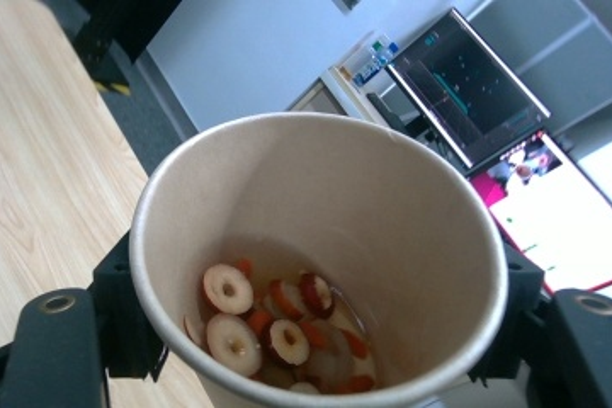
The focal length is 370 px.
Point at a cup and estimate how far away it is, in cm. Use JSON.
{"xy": [315, 189], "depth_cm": 11.8}
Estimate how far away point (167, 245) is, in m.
0.084
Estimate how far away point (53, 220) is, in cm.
37.8
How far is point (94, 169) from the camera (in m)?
0.456
